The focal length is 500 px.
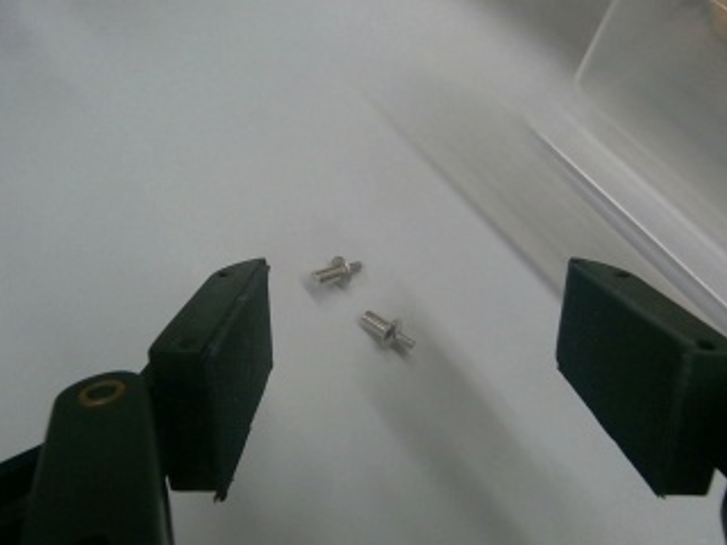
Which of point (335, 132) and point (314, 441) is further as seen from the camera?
point (335, 132)

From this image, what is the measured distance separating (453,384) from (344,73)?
12.0cm

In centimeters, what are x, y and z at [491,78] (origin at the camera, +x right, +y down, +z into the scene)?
(4.8, -7.3, 18.4)

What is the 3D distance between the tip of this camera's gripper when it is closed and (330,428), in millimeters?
47

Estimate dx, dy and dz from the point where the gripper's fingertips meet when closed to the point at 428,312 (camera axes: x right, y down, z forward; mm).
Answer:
(9, 5, 36)

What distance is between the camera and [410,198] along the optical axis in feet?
0.537

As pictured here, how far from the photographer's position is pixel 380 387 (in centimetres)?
13.9

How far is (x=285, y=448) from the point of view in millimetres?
133

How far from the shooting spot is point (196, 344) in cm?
6.9

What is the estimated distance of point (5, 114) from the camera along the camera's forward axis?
175mm

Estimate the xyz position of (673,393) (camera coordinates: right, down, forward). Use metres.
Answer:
(0.044, 0.017, 0.069)

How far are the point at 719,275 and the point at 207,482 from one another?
16.0 centimetres

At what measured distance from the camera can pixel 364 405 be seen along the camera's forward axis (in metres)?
0.137

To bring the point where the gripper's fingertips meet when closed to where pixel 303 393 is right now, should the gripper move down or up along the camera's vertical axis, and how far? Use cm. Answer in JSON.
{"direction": "down", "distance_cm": 2.8}

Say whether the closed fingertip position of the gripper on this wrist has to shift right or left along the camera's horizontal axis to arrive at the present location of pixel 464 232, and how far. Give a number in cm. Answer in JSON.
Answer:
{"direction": "right", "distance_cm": 2.2}

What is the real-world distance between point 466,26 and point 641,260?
0.112 metres

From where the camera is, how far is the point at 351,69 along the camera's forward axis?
18.6 cm

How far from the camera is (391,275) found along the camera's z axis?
0.501 feet

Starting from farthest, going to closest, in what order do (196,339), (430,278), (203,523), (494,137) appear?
(494,137)
(430,278)
(203,523)
(196,339)

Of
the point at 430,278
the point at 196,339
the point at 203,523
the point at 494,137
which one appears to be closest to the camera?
the point at 196,339

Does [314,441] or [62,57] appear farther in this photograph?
[62,57]

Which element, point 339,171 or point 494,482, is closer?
point 494,482

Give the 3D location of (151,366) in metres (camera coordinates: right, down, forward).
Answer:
(-0.029, 0.013, 0.068)

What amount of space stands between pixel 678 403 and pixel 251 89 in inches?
6.51

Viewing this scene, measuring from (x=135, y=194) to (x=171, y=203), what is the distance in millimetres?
13

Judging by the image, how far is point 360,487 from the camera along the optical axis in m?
0.129

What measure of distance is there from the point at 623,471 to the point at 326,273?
0.321ft
